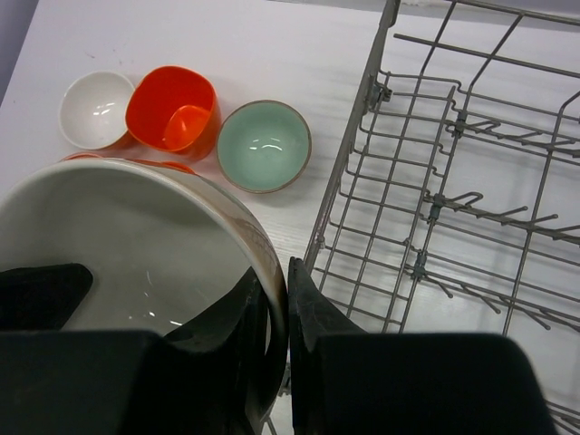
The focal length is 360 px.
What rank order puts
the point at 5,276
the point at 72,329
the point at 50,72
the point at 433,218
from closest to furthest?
1. the point at 5,276
2. the point at 72,329
3. the point at 433,218
4. the point at 50,72

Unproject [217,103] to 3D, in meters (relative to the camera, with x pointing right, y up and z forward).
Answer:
(-0.093, 0.146, 0.447)

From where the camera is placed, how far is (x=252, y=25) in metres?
0.539

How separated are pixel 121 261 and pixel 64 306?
30 millimetres

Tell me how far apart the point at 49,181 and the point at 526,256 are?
486 millimetres

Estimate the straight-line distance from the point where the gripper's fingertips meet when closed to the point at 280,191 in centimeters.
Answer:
34.2

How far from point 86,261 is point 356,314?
1.146ft

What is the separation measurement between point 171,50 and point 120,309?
500mm

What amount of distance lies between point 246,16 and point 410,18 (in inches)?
9.60

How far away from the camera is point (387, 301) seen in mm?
442

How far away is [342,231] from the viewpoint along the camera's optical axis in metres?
0.469

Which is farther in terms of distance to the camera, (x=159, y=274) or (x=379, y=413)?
(x=159, y=274)

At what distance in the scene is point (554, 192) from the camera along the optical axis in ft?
1.446

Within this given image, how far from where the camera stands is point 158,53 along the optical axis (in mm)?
550

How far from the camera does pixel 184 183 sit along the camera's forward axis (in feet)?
0.381

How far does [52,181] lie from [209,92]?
14.90 inches

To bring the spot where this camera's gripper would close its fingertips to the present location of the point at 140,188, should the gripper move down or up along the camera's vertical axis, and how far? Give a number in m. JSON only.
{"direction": "up", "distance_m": 0.032}

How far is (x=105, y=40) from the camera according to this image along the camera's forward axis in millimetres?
566

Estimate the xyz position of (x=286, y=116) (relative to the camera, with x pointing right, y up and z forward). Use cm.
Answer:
(-0.6, 13.0, 44.8)

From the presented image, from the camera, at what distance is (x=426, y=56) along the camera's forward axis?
1.634 feet

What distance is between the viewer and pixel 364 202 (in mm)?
471

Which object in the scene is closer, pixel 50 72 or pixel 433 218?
pixel 433 218

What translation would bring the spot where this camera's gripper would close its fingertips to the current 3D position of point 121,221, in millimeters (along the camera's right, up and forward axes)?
(-69, 19, 7)

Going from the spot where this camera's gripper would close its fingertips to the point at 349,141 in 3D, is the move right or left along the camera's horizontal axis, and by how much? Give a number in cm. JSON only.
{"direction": "right", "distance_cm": 4.4}

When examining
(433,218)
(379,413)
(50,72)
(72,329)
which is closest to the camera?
(379,413)

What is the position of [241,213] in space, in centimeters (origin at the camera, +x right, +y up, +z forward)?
(-1.8, 0.2, 13.1)
